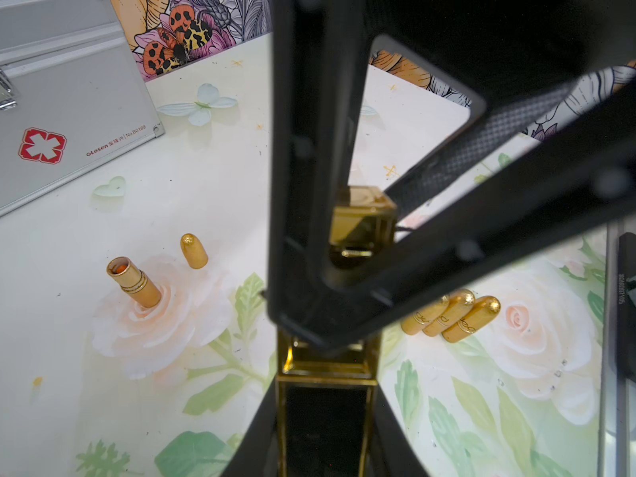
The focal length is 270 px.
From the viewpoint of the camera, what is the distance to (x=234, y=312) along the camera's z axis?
0.263 metres

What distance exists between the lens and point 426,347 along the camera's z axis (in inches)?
10.09

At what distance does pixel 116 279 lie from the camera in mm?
217

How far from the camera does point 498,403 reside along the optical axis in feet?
0.771

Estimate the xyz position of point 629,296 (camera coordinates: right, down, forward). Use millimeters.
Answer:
(351, 61, 292)

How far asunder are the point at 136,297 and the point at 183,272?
0.048 m

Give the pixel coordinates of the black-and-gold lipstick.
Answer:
[326,408]

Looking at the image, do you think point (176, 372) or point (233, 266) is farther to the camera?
point (233, 266)

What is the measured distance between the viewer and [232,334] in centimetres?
25.2

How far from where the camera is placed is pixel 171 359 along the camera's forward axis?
238mm

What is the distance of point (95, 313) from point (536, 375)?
0.413 meters

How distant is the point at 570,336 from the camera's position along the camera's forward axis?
274 mm

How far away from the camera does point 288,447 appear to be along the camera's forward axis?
7.8cm

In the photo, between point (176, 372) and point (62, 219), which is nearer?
point (176, 372)

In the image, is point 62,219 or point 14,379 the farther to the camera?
point 62,219

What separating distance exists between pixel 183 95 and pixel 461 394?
0.543 metres

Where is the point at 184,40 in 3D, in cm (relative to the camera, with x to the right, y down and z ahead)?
(-25.9, -36.1, 52.0)

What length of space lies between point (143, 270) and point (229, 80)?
0.369 metres
